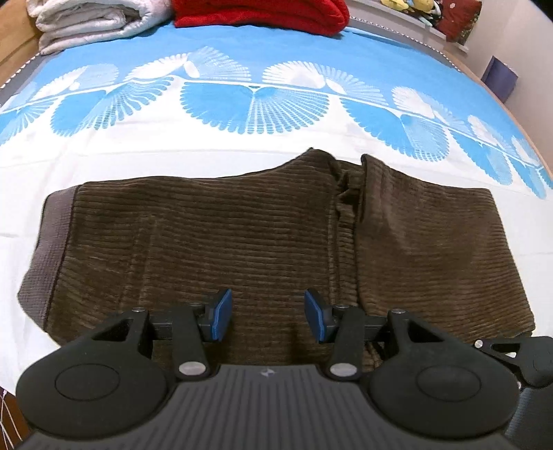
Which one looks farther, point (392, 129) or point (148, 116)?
point (392, 129)

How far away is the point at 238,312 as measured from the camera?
0.684 ft

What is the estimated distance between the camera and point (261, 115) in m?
0.38

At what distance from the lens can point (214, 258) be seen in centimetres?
22.6

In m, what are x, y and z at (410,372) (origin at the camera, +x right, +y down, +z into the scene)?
(0.037, 0.037, 0.055)

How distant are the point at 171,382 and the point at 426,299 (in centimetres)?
26.2

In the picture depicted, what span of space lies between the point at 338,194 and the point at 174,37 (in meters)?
0.67

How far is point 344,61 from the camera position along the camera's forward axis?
570mm

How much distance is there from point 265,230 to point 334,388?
0.652 feet

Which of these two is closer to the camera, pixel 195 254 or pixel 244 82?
pixel 195 254

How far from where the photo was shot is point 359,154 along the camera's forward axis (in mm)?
371

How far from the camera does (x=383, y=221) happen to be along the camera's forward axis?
26.6 cm

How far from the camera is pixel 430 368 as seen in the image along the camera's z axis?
54mm

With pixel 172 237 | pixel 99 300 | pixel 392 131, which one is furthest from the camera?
pixel 392 131

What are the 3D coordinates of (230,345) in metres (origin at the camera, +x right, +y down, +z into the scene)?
(-0.032, 0.090, 0.193)

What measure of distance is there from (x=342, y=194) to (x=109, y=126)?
36.1cm

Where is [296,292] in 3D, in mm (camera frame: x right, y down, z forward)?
(23, 53, 225)

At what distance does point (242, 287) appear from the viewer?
0.22 metres

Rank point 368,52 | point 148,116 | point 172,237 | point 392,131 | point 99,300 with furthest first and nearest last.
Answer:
point 368,52
point 392,131
point 148,116
point 172,237
point 99,300

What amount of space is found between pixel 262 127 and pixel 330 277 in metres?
0.25

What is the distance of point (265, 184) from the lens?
0.27 m

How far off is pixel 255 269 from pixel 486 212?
37.5 centimetres

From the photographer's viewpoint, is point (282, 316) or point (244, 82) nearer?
point (282, 316)
